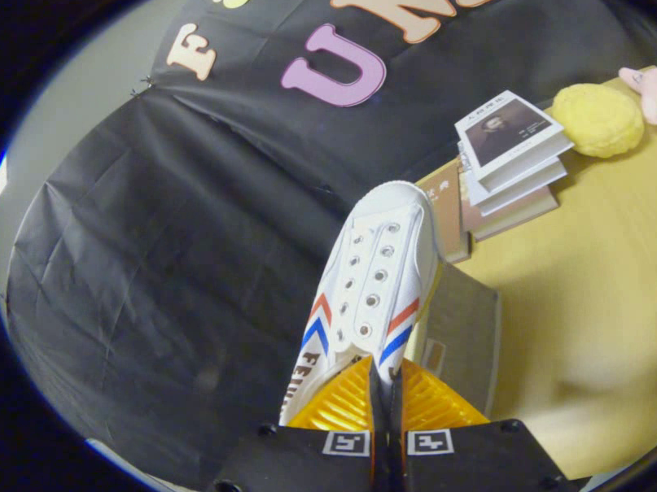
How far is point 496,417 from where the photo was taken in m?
0.22

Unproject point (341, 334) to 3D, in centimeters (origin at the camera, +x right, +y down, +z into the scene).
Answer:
(0.5, 5.5, 13.7)

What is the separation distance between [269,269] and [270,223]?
0.20 m

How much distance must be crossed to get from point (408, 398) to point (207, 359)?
33.97 inches

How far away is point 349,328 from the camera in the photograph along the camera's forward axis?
13.5 centimetres

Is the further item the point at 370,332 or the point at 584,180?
the point at 584,180

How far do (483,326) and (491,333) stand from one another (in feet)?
0.08

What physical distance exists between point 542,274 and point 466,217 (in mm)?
185

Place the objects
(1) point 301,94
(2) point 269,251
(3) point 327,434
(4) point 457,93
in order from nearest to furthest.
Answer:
1. (3) point 327,434
2. (4) point 457,93
3. (1) point 301,94
4. (2) point 269,251

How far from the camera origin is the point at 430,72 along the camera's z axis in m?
0.52

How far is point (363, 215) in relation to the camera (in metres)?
0.17

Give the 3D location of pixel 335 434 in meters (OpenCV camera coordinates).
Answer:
(-0.002, 0.066, 0.063)

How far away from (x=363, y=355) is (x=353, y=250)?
70mm

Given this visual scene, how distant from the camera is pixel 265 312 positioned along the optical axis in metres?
0.89

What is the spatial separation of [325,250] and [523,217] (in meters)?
0.78

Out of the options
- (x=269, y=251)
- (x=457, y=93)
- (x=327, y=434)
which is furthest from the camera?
(x=269, y=251)

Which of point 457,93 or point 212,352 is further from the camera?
point 212,352

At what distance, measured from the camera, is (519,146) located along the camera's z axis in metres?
0.28

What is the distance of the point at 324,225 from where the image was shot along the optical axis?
104.3cm

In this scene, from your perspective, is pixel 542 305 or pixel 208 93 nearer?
pixel 542 305

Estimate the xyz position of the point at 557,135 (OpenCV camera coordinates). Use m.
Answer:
(0.288, -0.179, 0.226)

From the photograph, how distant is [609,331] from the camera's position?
149 mm

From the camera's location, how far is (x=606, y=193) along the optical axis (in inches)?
8.12
